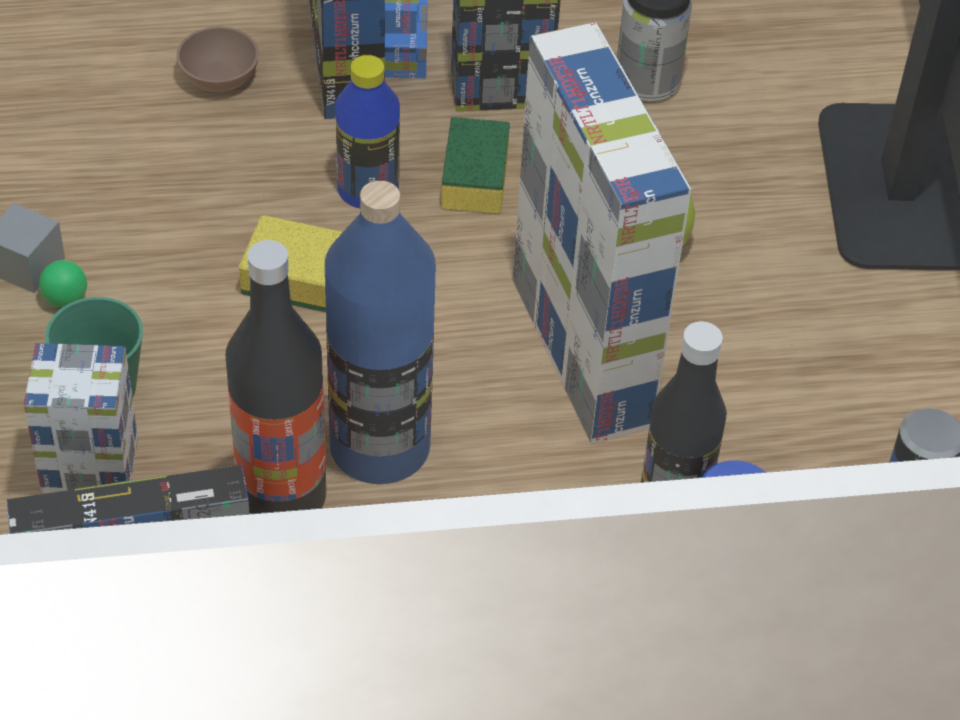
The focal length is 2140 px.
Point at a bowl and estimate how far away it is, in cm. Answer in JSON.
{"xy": [218, 58], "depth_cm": 216.3}
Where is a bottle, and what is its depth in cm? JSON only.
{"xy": [380, 341], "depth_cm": 169.0}
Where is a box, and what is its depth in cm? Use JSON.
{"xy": [80, 416], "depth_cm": 173.0}
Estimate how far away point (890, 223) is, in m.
2.043
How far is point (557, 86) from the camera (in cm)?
172.2
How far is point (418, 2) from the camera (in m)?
2.174
